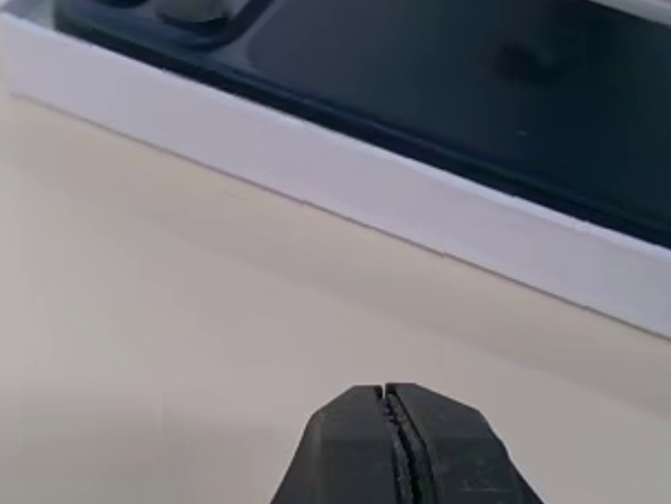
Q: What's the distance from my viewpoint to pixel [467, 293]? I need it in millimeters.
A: It's about 167 mm away.
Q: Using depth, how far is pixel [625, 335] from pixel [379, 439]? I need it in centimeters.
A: roughly 10.2 cm
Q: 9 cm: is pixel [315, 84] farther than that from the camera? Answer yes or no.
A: Yes.
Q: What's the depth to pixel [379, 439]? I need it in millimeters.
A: Roughly 77 mm.
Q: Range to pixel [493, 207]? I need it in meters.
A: The camera is 0.160 m from pixel [493, 207].
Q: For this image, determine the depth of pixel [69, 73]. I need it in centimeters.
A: 17.5 cm or so.
